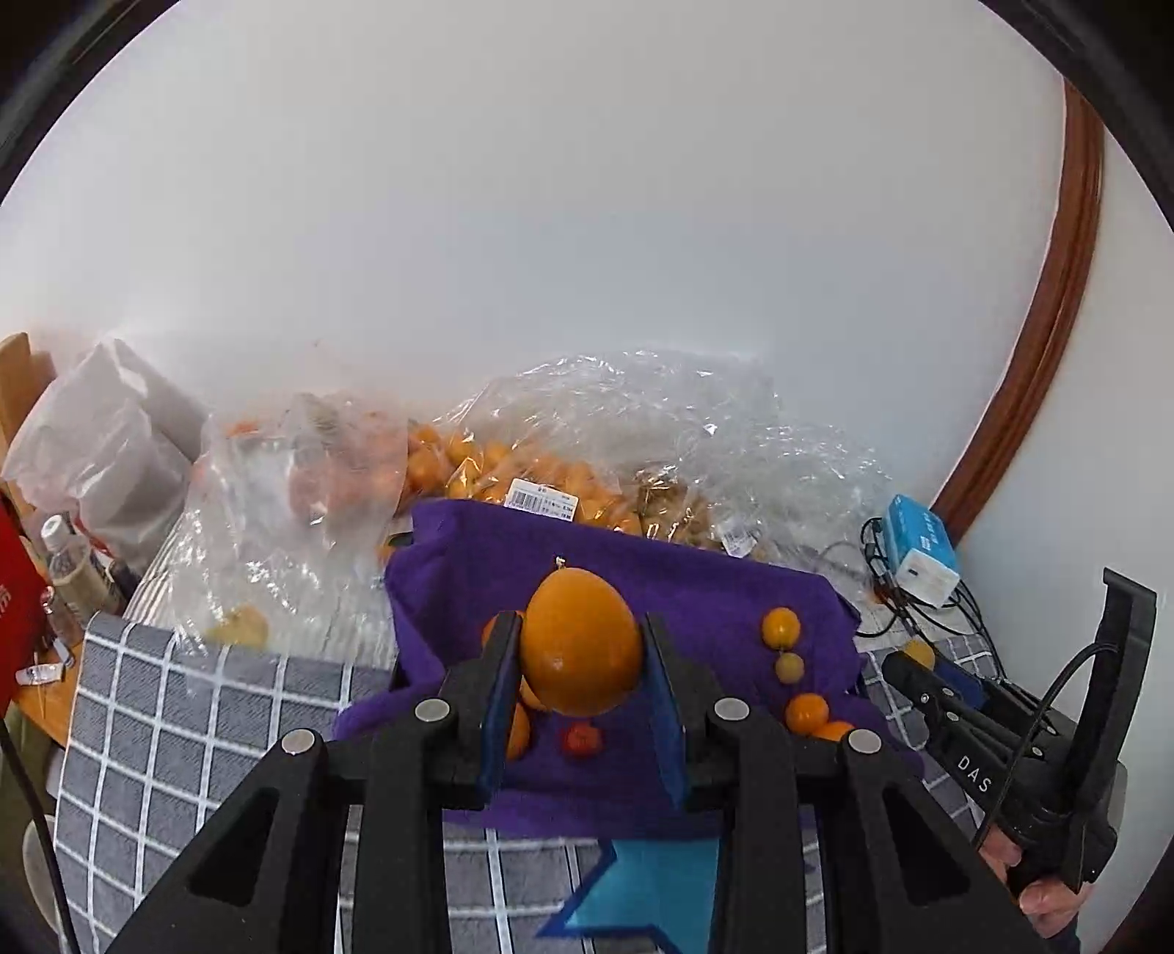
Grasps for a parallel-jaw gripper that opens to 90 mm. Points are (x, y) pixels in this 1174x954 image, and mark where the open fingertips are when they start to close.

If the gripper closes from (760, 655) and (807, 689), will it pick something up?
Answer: Yes

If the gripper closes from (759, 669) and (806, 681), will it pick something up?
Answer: Yes

